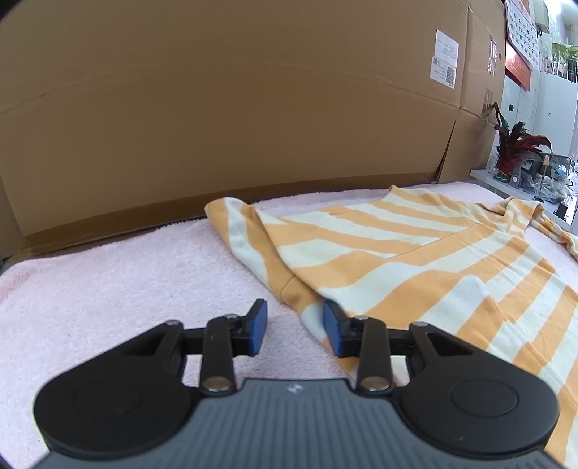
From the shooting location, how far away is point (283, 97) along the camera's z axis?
256 millimetres

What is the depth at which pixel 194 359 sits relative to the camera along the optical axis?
129mm

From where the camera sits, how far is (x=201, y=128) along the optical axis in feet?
0.773

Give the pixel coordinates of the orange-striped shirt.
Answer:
(415, 260)

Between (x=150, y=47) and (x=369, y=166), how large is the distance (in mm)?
323

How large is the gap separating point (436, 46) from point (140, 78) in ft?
1.325

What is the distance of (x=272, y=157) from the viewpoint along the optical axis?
29.5 cm

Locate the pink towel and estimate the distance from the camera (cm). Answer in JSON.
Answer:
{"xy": [119, 274], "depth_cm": 18.5}

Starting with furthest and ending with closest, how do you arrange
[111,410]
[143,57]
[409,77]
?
[409,77] → [143,57] → [111,410]

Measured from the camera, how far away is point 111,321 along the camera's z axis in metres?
0.147

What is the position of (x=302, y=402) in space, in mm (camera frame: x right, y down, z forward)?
(1, 38, 55)

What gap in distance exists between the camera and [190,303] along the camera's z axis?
172 mm

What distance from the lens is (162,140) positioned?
0.728 feet

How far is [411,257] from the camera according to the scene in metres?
0.231

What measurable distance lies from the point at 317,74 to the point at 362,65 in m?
0.065

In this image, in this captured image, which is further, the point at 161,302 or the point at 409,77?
the point at 409,77

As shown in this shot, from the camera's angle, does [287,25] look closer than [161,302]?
No

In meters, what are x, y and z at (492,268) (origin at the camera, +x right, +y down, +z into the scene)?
(0.202, 0.029, 0.224)

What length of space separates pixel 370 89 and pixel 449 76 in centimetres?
19.0
